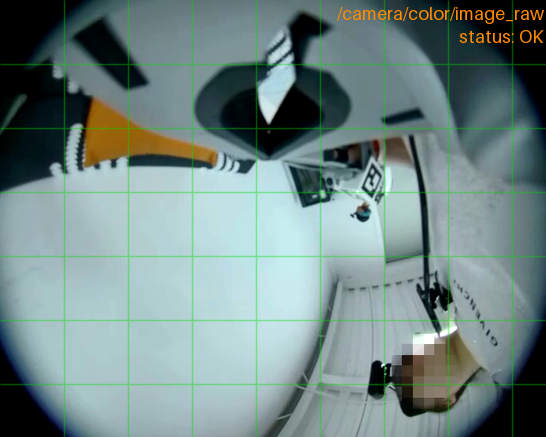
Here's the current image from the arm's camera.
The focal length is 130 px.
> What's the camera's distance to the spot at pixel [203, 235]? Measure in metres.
about 0.56 meters
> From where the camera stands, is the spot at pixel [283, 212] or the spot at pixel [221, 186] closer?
the spot at pixel [221, 186]
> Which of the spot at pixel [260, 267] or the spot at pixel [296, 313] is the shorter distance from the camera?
the spot at pixel [260, 267]
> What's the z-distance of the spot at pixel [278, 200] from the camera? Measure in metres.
about 1.26 meters
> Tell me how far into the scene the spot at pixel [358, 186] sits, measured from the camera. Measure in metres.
about 0.18 meters
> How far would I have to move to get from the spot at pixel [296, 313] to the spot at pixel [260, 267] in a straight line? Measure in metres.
about 0.68 meters
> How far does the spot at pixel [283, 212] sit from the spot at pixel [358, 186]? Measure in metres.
about 1.10 meters
